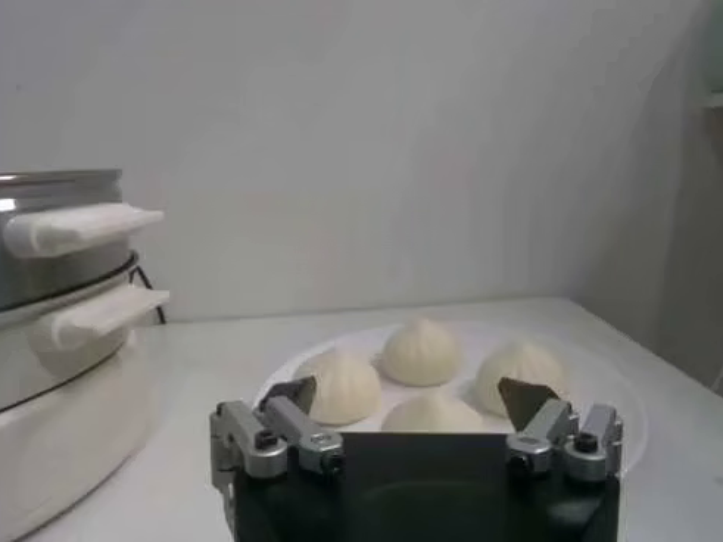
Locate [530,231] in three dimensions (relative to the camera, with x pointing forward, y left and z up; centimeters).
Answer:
(70.8, -25.0, 5.7)

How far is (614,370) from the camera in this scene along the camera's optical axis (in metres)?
0.45

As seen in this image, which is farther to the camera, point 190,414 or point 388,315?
point 388,315

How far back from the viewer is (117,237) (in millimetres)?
309

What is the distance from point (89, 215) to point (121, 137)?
39.7cm

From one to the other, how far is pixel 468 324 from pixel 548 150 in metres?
0.28

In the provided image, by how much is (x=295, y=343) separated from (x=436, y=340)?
199mm

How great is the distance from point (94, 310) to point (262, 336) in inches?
13.12

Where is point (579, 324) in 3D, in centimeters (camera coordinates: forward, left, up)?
(58.5, -26.8, -6.6)

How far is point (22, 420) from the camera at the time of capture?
28.4 cm

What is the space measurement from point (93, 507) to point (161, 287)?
0.38 meters

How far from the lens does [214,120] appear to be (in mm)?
634

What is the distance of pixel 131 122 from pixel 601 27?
63.1 centimetres

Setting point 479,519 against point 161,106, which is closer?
point 479,519

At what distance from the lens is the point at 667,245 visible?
2.400 ft

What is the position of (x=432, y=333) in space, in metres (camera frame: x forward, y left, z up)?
(0.466, -0.068, -0.060)

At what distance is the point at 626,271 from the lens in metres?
0.74

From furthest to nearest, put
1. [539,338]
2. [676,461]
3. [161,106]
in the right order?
[161,106] → [539,338] → [676,461]

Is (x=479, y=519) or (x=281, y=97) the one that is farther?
(x=281, y=97)

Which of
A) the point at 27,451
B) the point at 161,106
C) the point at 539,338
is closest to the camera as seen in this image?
the point at 27,451

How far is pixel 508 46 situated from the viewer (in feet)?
2.10

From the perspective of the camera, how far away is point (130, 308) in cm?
32.0

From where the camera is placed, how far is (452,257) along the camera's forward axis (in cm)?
70.7
